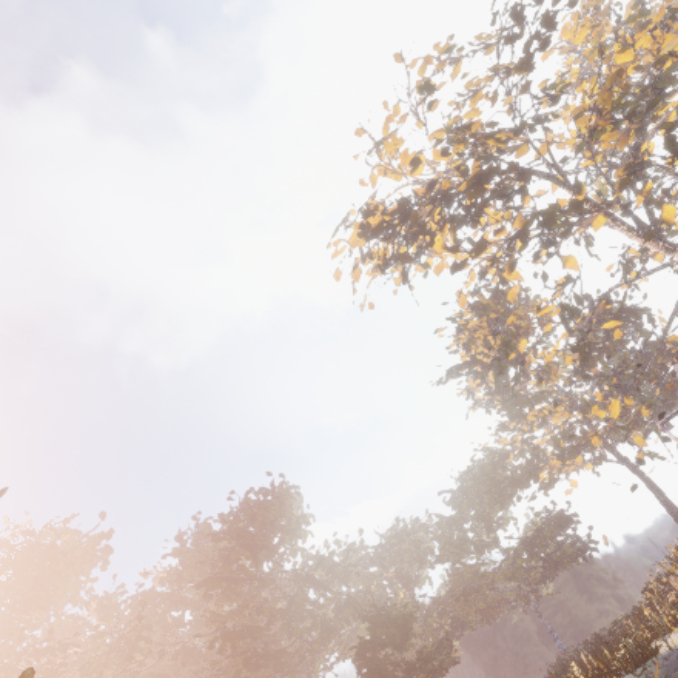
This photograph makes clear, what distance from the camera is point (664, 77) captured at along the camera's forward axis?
29766mm

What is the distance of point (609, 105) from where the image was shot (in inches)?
944

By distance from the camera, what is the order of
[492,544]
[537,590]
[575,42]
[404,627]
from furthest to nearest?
1. [492,544]
2. [537,590]
3. [575,42]
4. [404,627]

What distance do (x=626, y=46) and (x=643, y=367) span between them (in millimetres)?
29457

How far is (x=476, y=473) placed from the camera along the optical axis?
167ft

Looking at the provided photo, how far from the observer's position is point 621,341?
46118 millimetres

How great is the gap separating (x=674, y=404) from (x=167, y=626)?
224 feet

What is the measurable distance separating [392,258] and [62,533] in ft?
169

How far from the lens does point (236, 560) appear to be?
47.4 meters

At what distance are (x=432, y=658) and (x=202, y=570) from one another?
39.7 metres

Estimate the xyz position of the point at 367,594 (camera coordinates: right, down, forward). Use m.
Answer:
(2.59, 23.72, 45.65)

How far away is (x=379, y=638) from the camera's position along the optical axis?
3471 cm

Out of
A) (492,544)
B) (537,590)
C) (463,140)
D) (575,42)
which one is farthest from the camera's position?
(492,544)

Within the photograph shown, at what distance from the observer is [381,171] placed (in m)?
27.1

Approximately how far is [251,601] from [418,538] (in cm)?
1951

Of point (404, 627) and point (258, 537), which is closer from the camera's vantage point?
point (404, 627)

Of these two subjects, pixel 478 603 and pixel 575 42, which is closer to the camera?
pixel 575 42

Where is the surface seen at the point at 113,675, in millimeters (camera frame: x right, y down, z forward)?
(-23028, 34307, 49113)

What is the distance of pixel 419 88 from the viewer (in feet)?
81.8

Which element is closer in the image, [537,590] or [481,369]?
[537,590]

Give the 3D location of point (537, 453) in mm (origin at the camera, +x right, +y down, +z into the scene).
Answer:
(17487, 10219, 44210)

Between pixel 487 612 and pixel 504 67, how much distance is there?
46.1 m

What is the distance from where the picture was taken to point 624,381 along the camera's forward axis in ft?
86.1
